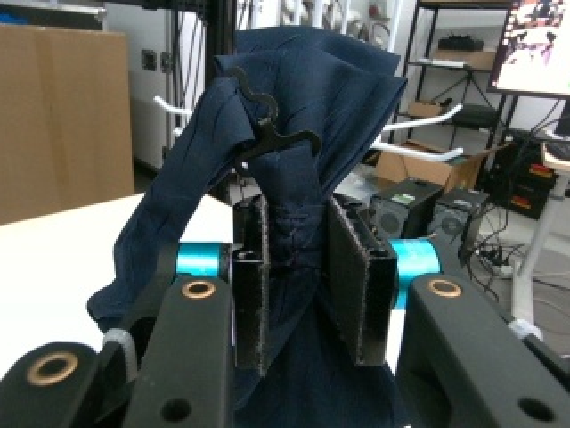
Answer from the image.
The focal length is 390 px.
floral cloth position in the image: not in view
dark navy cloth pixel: <309, 98>
